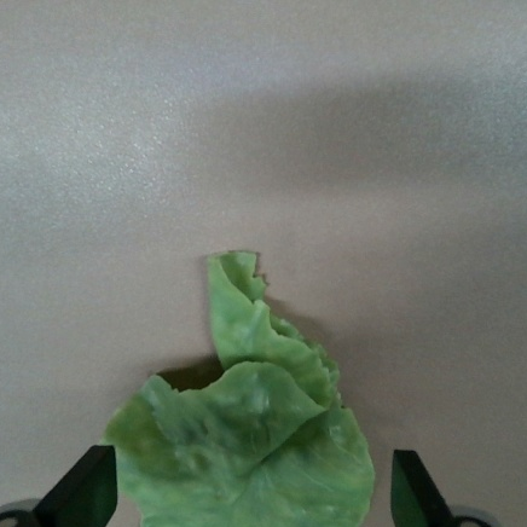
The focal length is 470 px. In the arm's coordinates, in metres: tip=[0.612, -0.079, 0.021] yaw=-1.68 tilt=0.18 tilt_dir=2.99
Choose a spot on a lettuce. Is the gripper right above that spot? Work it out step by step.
Lettuce: pixel (244, 465)
Going straight down, the gripper lands at: (256, 451)
Error right in the picture: about -0.005 m
Error up in the picture: about -0.006 m
Picture right, in the arm's axes = (cos(yaw), sin(yaw)) = (cos(-1.68), sin(-1.68)) = (-0.109, -0.994)
Picture up, in the arm's axes = (-sin(yaw), cos(yaw)) = (0.994, -0.109)
Move = error right * picture right + error up * picture up = -0.005 * (-0.109, -0.994) + (-0.006) * (0.994, -0.109) = (-0.005, 0.006) m
Goal = tip + move = (0.612, -0.079) + (-0.005, 0.006) = (0.607, -0.073) m
Length of the move = sqrt((-0.005)^2 + 0.006^2) = 0.008 m
Lined up (within 0.02 m)? 0.008 < 0.02, so yes
